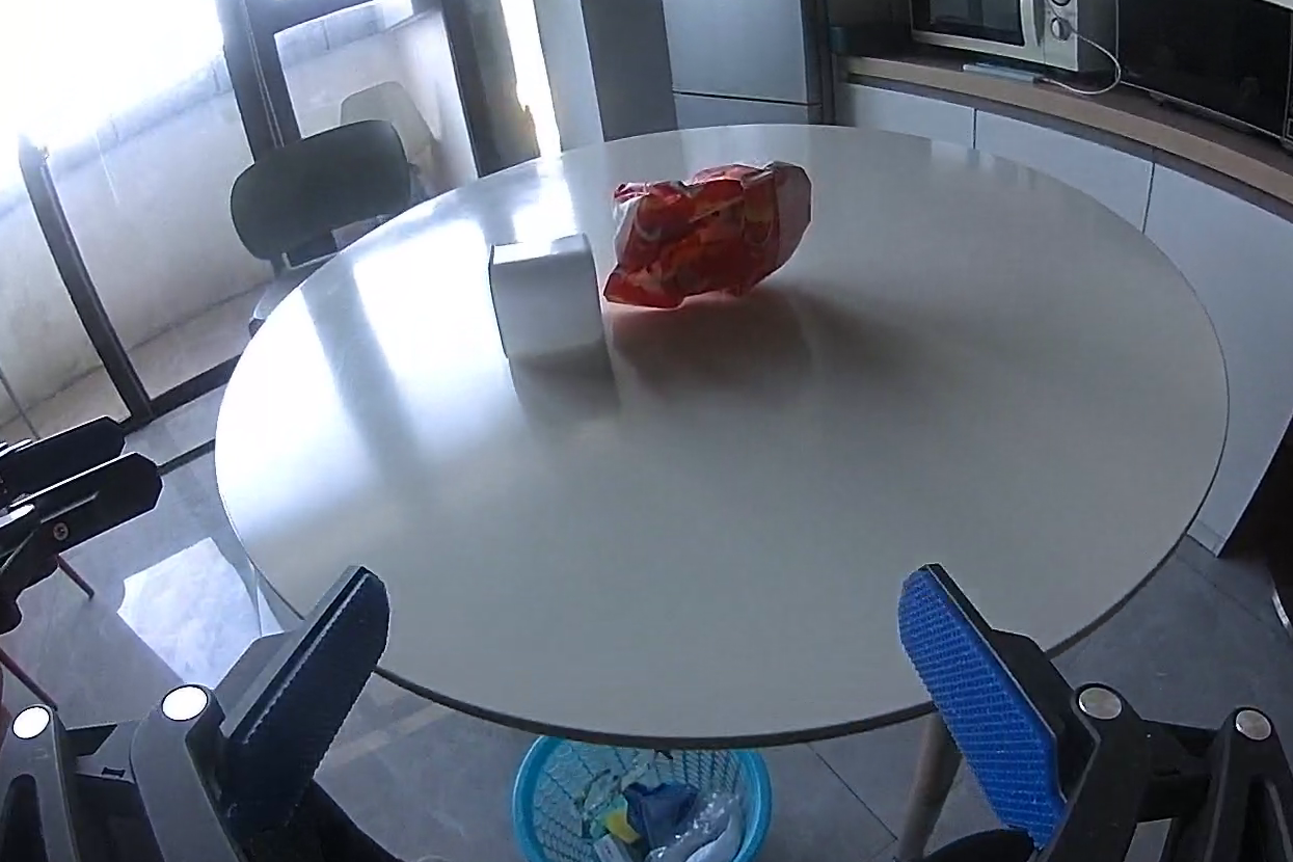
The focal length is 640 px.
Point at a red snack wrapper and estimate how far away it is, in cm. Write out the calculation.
Location: (714, 234)
Edges: (616, 251), (809, 216)
Size in pixels = sqrt((809 - 616)^2 + (251 - 216)^2) = 196 px
Actual size: about 11.6 cm
Depth = focal length * actual size / size in pixels = 640 * 11.6 / 196 = 37.9 cm
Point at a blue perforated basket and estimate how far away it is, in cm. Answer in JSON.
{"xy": [558, 773], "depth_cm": 64.5}
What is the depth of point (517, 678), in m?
0.201
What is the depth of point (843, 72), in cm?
126.7
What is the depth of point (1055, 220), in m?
0.450
